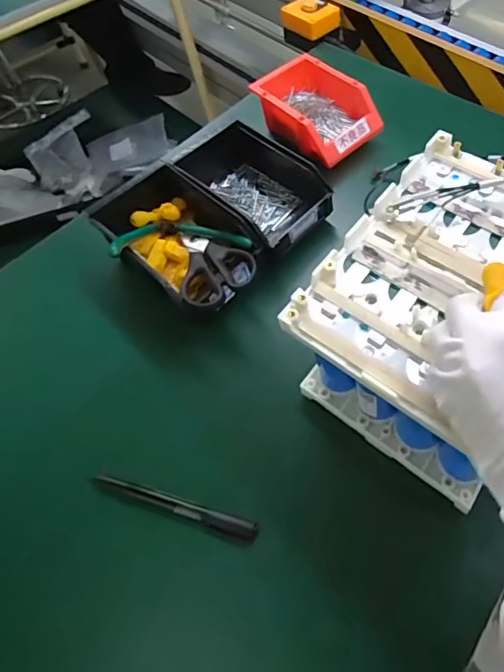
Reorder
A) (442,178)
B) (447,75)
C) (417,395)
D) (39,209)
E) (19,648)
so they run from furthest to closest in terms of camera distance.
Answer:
1. (39,209)
2. (447,75)
3. (19,648)
4. (442,178)
5. (417,395)

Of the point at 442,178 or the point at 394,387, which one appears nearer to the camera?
the point at 394,387

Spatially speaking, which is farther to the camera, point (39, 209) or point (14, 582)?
point (39, 209)

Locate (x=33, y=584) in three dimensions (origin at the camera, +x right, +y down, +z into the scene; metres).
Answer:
(-0.174, 0.197, 0.543)

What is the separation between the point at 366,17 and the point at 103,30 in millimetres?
1353

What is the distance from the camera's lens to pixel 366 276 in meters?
0.382

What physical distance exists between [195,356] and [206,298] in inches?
2.37

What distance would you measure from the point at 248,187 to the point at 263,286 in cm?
16.0

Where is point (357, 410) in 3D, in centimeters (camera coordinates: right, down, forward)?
(10.0, 6.4, 47.3)

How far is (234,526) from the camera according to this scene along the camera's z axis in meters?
0.471

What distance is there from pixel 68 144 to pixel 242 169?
1.115 m

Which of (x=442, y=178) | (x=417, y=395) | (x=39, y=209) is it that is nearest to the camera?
(x=417, y=395)

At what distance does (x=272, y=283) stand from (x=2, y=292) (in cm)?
32.5

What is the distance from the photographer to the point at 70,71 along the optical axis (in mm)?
2475

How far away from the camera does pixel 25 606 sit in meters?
0.532

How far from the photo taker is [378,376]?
0.342 m

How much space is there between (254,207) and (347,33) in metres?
0.488

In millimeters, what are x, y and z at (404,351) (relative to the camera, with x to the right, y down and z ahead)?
(108, 10, 349)

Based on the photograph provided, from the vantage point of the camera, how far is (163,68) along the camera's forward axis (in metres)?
1.883

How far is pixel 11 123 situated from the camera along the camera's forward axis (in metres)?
2.225

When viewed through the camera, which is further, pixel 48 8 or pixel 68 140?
pixel 68 140

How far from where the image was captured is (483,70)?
664 mm

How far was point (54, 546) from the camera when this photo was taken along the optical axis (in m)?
0.557
